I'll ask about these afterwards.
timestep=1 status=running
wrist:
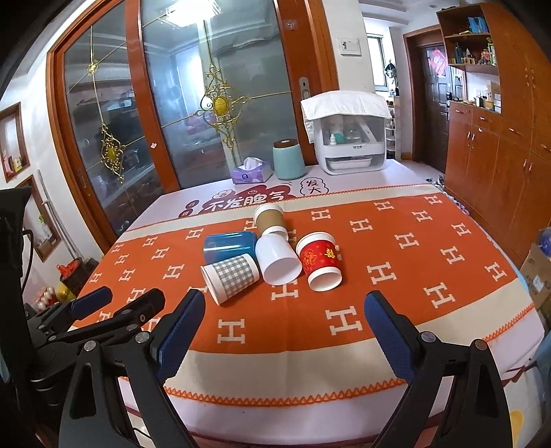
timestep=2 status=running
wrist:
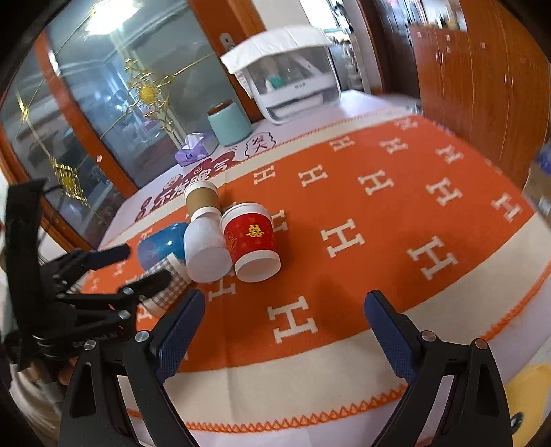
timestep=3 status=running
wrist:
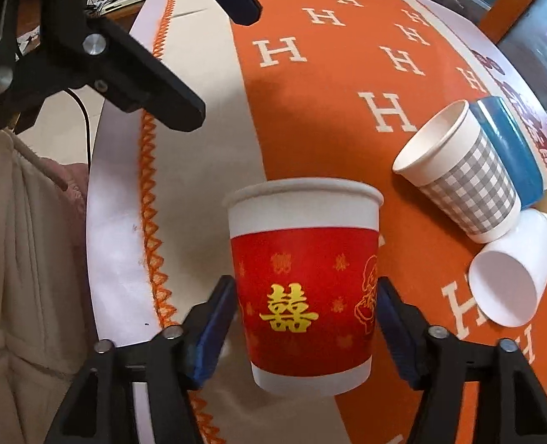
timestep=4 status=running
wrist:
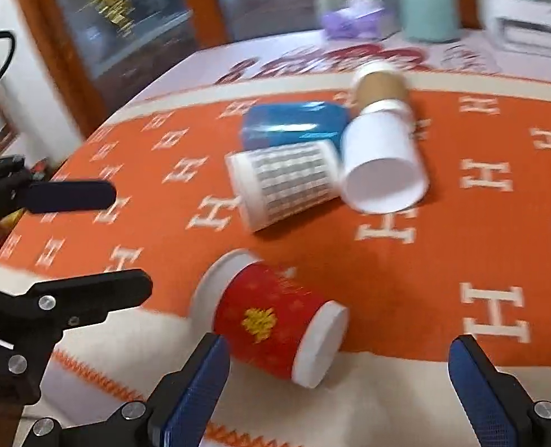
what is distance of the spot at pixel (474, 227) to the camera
24.9 centimeters
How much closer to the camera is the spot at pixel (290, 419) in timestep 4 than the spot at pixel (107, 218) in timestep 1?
88.7 centimeters
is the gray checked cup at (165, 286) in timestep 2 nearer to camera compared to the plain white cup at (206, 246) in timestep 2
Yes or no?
yes
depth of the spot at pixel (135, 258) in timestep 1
51.2 centimeters
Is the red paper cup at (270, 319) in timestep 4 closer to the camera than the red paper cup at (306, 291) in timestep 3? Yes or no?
no
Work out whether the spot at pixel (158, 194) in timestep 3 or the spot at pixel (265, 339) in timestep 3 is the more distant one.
the spot at pixel (158, 194) in timestep 3
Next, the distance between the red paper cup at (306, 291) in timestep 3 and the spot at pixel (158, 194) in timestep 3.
11.3 centimeters
